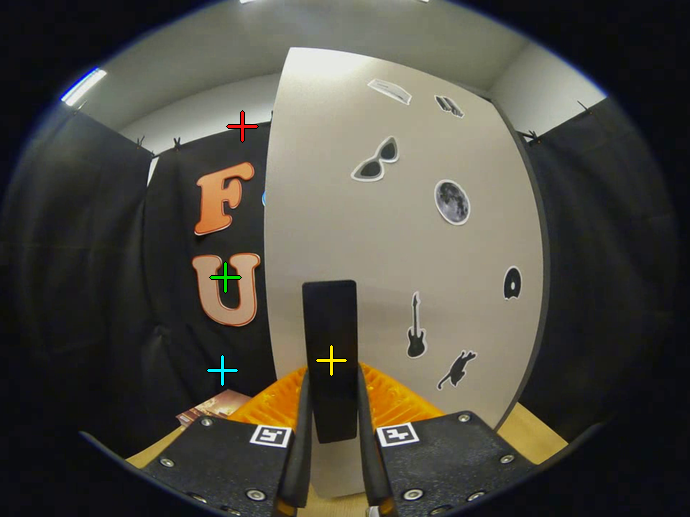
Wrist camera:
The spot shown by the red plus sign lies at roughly 87 cm from the camera.
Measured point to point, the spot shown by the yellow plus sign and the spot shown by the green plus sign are 77 cm apart.
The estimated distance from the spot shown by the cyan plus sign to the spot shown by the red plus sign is 124 cm.
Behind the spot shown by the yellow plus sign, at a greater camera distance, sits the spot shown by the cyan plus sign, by 61 cm.
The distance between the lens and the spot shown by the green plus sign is 77 cm.
